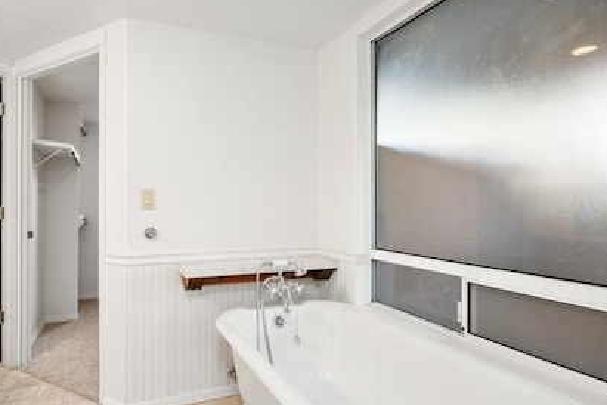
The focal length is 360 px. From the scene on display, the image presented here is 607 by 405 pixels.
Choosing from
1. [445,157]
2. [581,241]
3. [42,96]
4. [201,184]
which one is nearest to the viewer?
[581,241]

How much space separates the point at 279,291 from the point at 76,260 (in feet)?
8.25

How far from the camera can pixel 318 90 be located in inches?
103

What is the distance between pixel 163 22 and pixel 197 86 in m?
0.41

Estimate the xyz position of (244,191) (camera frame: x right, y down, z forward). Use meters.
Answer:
(-0.41, -0.07, 2.35)

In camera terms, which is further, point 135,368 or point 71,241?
point 71,241

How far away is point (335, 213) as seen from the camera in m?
2.45

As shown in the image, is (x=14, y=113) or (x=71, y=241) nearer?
(x=14, y=113)

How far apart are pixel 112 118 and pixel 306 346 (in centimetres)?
176

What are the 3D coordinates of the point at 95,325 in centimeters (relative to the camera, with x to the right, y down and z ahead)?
(-202, 119, 322)

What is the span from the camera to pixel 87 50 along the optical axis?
6.87 feet

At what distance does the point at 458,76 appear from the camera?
1797 millimetres

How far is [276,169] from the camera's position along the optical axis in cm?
247

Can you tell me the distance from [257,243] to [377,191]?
830 millimetres

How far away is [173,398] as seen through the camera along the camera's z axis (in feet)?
6.85

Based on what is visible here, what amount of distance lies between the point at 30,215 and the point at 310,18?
8.06ft

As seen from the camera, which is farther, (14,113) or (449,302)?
(14,113)

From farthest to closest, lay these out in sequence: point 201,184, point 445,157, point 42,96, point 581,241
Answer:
point 42,96 → point 201,184 → point 445,157 → point 581,241

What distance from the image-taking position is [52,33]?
204 centimetres

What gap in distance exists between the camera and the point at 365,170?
7.47 feet

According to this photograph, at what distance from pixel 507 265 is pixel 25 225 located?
2.94 metres

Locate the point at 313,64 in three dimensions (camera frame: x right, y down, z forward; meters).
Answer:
(0.05, -0.98, 2.62)

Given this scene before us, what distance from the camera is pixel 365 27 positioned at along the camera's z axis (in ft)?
7.11
